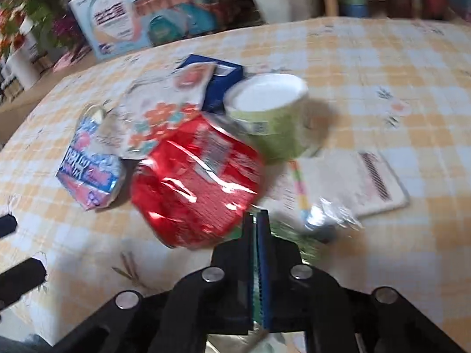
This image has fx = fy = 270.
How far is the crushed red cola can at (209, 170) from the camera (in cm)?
19.1
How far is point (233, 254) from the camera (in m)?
0.091
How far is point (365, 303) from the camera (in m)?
0.067
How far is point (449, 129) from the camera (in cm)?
22.6
